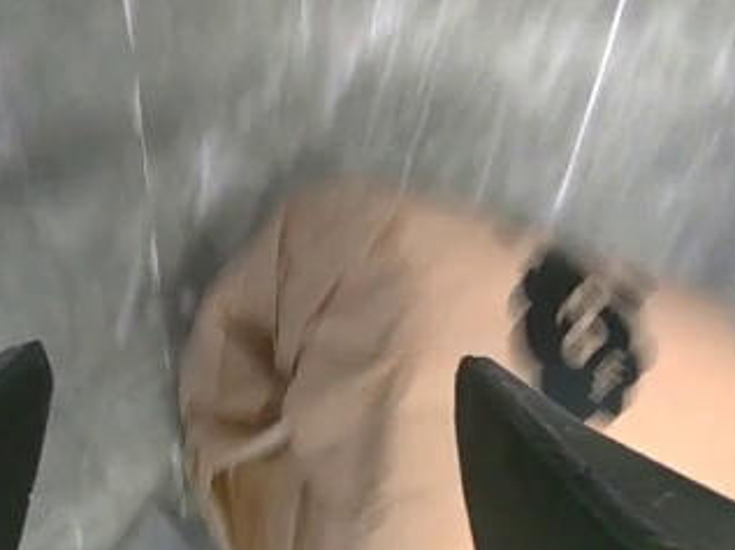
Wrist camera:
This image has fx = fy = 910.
| estimated depth of the spot at <437, 107> (inches) | 11.6 |
| nearer of the roll at <404, 400> and the spot at <692, 42> | roll at <404, 400> |
| range to the spot at <578, 279> (inches) | 8.6 |
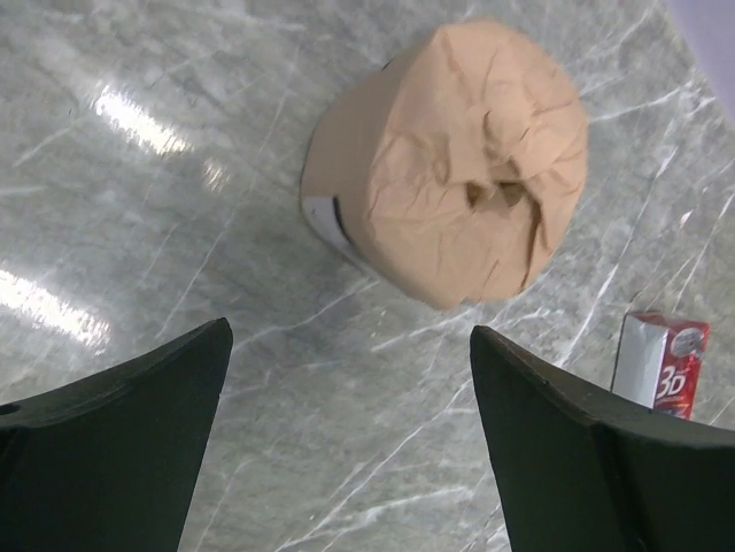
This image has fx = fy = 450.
| estimated depth of the tan paper towel roll at <459, 161> (inches) | 6.3 |
| nearer of the spot at <76, 359> and the spot at <686, 358> | spot at <76, 359> |
| range to the marble table at <126, 115> (inches) | 8.7 |
